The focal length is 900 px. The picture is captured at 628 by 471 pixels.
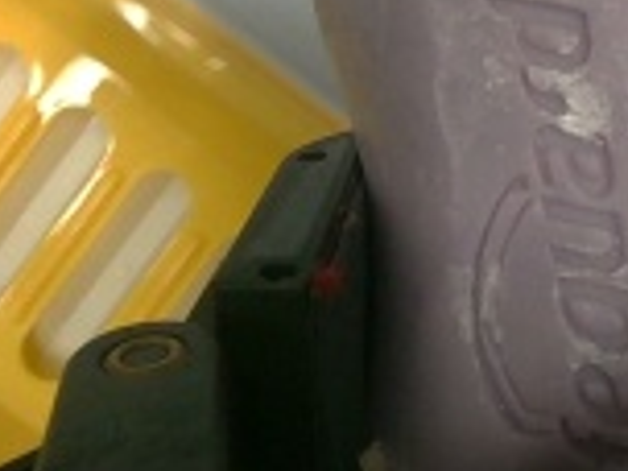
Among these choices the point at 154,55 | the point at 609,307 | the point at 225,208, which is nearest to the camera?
the point at 609,307

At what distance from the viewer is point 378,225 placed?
0.086 metres

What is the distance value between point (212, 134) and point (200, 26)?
2.6cm

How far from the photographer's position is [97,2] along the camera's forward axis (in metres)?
0.129

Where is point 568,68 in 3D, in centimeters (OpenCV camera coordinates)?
(2.2, -1.4, 7.4)

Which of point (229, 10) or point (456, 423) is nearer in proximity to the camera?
point (456, 423)

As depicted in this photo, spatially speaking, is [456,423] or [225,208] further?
[225,208]

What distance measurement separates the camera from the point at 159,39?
12.7cm

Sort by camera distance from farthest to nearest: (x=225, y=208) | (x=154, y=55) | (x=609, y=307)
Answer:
(x=225, y=208) > (x=154, y=55) > (x=609, y=307)

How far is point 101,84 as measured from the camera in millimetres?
156

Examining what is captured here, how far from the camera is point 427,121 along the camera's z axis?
3.08 inches

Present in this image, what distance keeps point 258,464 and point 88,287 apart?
0.303ft

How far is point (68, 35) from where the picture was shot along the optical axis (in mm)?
155

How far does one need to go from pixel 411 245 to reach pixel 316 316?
1.3 centimetres

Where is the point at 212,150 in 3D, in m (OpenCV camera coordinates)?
(-0.016, -0.014, 0.153)

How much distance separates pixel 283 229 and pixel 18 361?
0.099 meters

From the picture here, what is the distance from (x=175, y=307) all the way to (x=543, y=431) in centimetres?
9.3

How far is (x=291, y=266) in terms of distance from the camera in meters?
0.076

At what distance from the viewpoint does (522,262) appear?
77 millimetres

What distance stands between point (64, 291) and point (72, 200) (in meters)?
0.016

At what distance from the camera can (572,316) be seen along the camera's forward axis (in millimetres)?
76

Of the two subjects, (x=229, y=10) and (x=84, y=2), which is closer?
(x=84, y=2)

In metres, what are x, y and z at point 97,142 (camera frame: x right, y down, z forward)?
(-0.035, -0.016, 0.159)
